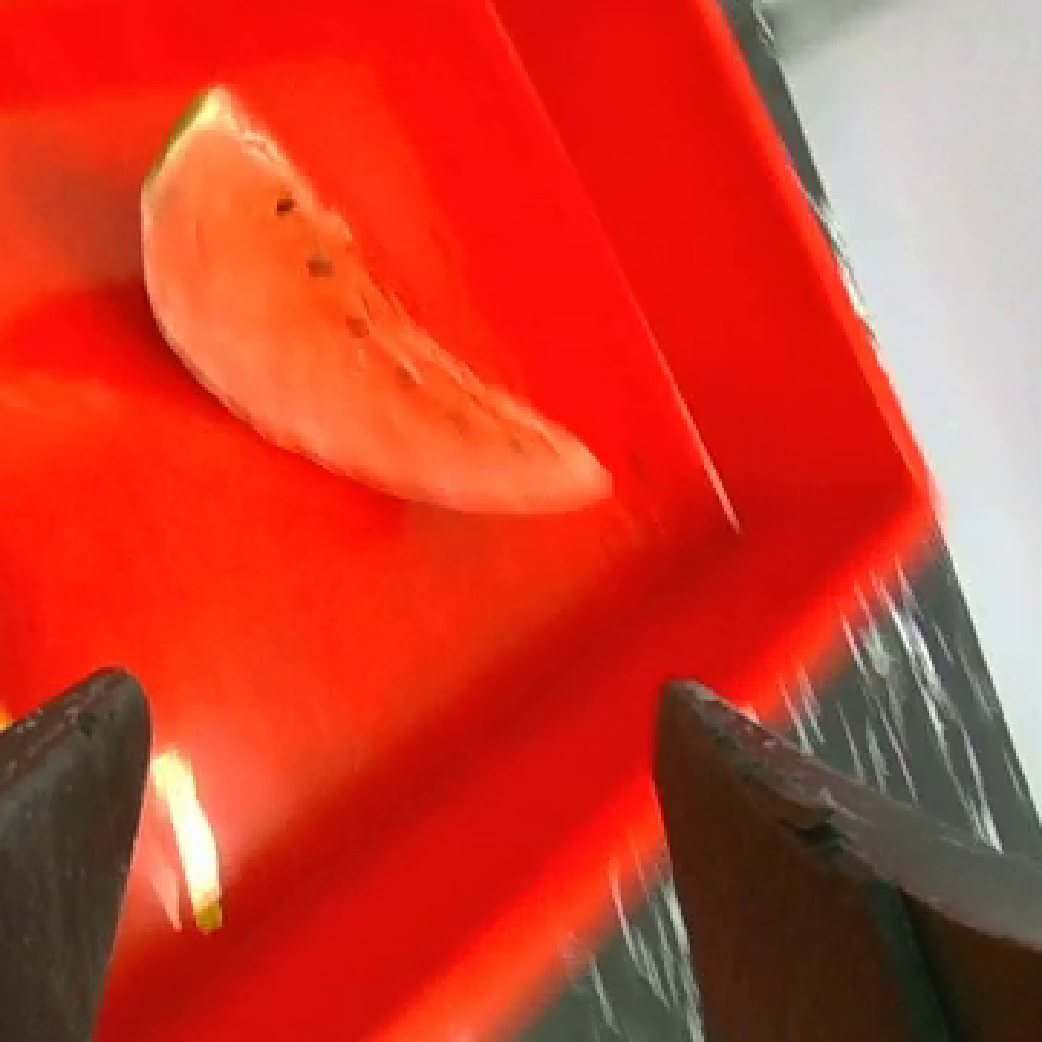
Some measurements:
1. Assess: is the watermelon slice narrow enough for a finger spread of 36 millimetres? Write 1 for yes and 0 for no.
0
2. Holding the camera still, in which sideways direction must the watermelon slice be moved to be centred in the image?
Right.
